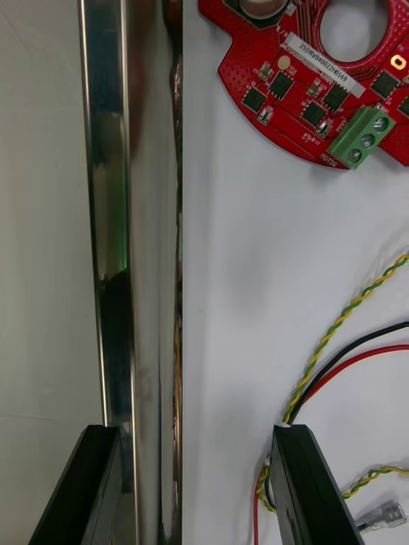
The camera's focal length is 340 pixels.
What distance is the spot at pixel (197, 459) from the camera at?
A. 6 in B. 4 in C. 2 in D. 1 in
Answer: A
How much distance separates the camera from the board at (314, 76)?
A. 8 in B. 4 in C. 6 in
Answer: B
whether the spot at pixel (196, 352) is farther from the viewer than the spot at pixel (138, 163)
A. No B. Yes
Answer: B
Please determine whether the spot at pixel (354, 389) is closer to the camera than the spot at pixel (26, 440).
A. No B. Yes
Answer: B
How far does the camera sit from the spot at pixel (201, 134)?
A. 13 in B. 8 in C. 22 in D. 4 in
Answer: D
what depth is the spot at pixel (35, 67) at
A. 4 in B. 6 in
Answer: A
